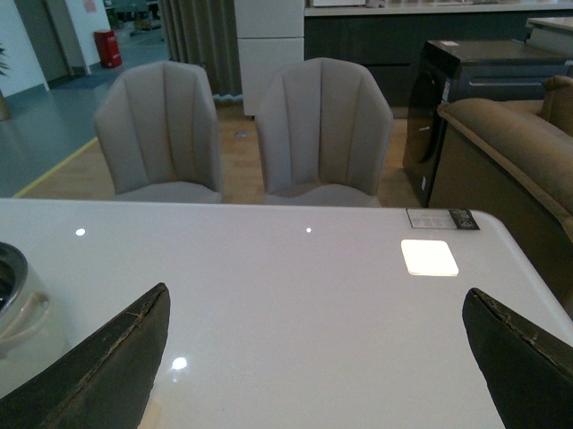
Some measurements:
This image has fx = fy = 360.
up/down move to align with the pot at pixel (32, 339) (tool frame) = 9.1 inches down
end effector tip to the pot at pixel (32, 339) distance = 16.0 inches
